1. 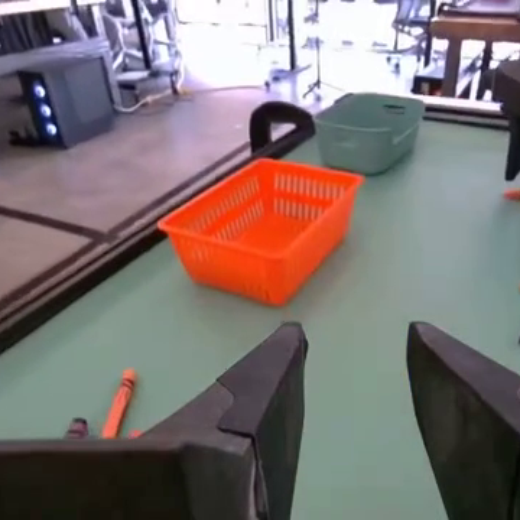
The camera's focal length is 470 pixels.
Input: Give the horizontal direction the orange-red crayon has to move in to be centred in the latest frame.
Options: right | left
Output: right
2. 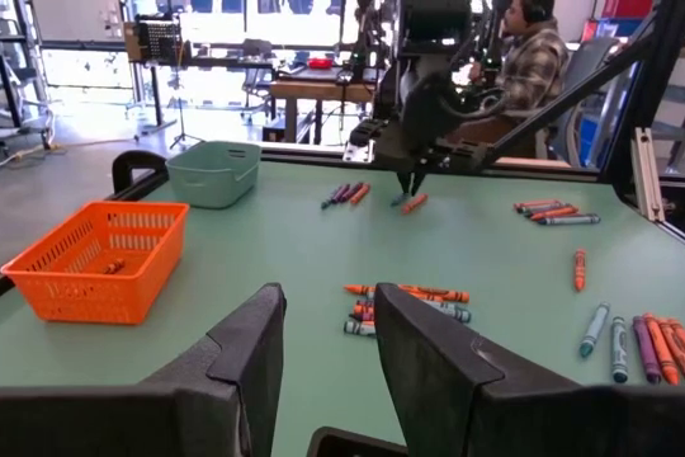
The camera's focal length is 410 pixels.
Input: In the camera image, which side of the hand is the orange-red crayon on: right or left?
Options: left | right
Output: right
